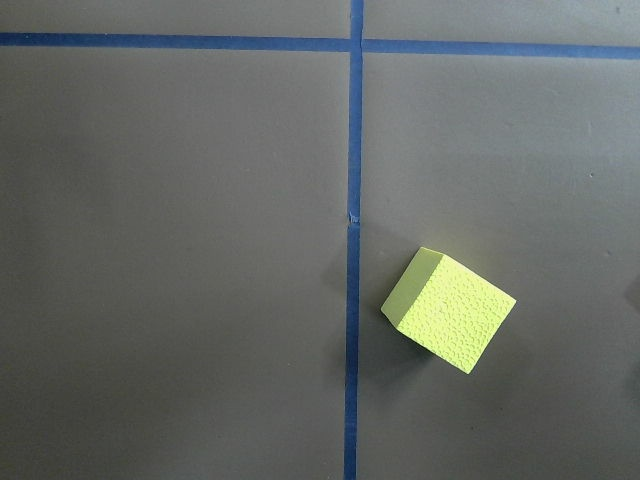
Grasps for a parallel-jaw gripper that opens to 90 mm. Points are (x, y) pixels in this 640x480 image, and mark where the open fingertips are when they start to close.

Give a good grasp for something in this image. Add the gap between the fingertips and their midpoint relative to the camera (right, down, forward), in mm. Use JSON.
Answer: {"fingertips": [[412, 357], [475, 254]], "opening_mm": 88, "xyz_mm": [89, 46, 337]}

